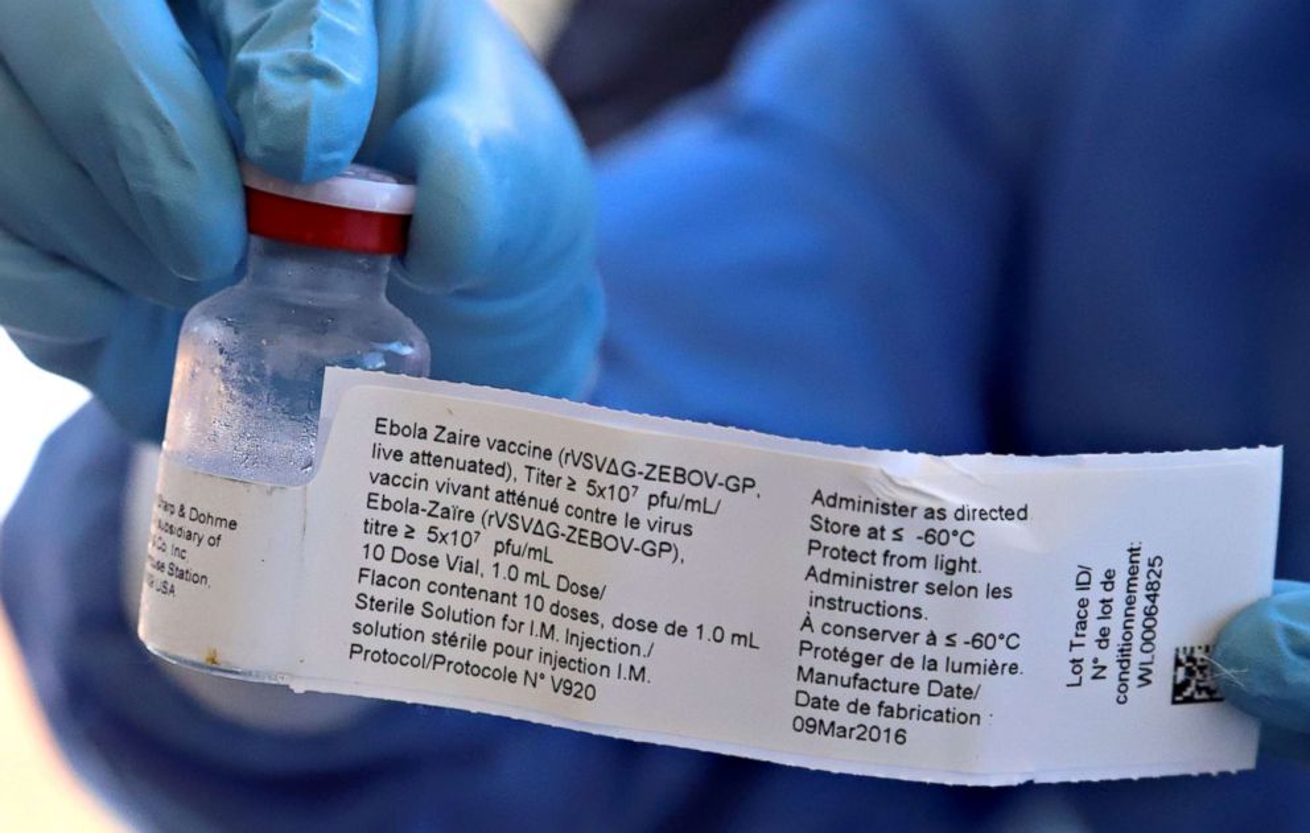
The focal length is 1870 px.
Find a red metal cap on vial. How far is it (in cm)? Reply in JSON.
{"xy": [332, 210], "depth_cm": 21.8}
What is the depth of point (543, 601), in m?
0.23
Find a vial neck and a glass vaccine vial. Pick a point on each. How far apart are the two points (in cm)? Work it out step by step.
Vial neck: at (314, 271), depth: about 23.2 cm
Glass vaccine vial: at (291, 326), depth: about 23.3 cm
Gap across the image: about 0.8 cm
Depth gap = 23.3 - 23.2 = 0.1 cm
Straight-line distance = sqrt(gap across the image^2 + depth gap^2) = sqrt(0.8^2 + 0.1^2) = 0.8 cm
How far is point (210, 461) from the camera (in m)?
0.23
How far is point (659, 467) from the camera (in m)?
0.23
